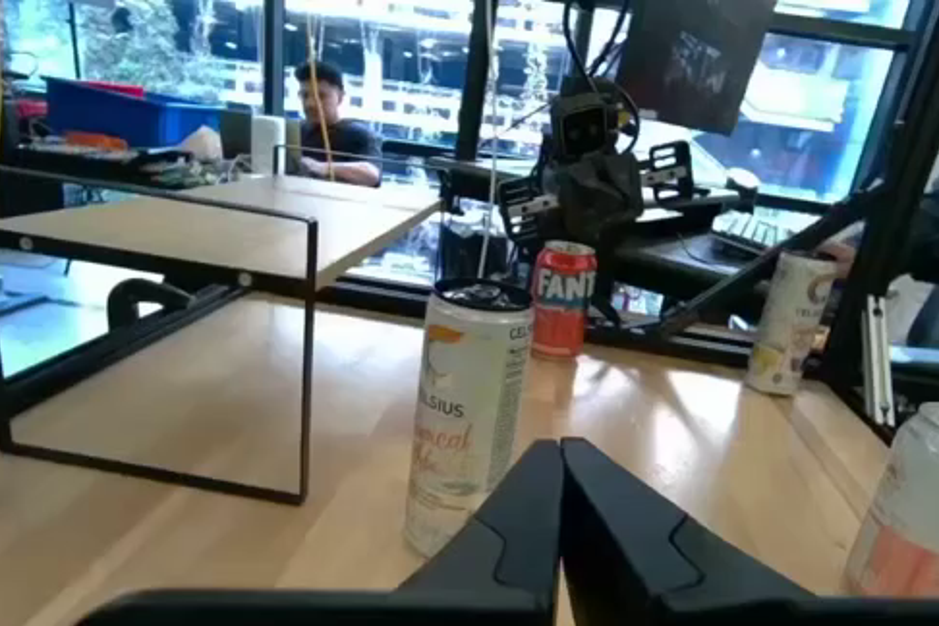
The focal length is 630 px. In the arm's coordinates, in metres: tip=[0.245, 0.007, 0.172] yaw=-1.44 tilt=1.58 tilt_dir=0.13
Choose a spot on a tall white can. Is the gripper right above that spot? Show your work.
Tall white can: pixel (480, 310)
Going straight down, the gripper lands: below the picture
Offset right in the picture ≈ -0.014 m
Offset up in the picture ≈ 0.198 m
Picture right, in the arm's axes = (cos(yaw), sin(yaw)) = (cos(-1.44), sin(-1.44)) = (0.130, -0.991)
Picture up, in the arm's axes = (-sin(yaw), cos(yaw)) = (0.991, 0.130)
Move = offset right × picture right + offset up × picture up = -0.014 × (0.130, -0.991) + 0.198 × (0.991, 0.130) = (0.194, 0.040) m
New position = tip + move = (0.245, 0.007) + (0.194, 0.040) = (0.439, 0.047) m
Length of the move = √(0.194² + 0.040²) = 0.198 m
Lined up (within 0.02 m)? 0.198 ≥ 0.02, so no
